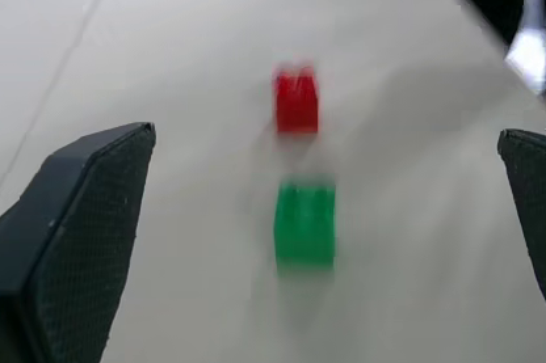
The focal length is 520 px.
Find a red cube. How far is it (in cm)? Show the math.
Location: (295, 98)
Edge pixels: (295, 67), (297, 134)
Size in the image = √((297 − 295)² + (134 − 67)²) = 67 px
Physical size ≈ 4.6 cm
Distance = focal length × physical size / size in the image = 520 × 4.6 / 67 = 35.7 cm
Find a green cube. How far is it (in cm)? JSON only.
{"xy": [306, 222], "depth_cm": 26.2}
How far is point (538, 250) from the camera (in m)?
0.09
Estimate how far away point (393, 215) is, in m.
0.30
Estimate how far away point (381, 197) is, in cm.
30.8
